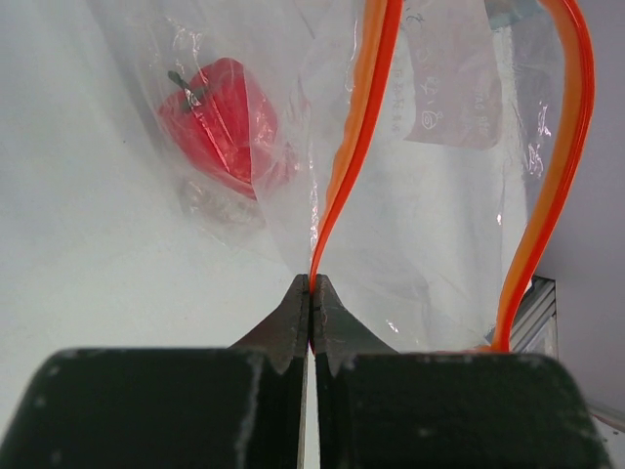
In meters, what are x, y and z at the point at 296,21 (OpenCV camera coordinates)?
(-0.014, -0.187, 0.333)

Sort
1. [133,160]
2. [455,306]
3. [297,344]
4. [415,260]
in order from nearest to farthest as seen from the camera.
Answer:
[297,344] → [133,160] → [415,260] → [455,306]

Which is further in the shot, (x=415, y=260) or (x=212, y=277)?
(x=415, y=260)

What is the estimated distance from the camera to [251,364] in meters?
0.04

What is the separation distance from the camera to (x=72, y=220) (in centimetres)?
24.4

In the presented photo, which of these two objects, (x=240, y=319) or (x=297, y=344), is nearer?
(x=297, y=344)

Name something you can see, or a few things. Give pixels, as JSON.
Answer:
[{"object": "zipper", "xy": [343, 166]}]

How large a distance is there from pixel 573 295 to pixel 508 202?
0.29 meters

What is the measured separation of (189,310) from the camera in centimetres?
30.1

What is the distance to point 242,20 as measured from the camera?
298 millimetres

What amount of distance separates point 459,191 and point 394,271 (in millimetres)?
156

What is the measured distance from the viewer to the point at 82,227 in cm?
24.8

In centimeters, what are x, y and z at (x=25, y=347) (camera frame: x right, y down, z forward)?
(-18.0, 7.1, 23.9)

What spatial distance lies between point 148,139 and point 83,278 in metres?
0.10

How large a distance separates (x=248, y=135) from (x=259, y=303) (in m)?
0.14

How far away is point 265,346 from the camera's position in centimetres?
8.1

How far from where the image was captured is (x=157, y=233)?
0.911 ft

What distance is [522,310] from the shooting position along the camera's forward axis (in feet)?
2.31
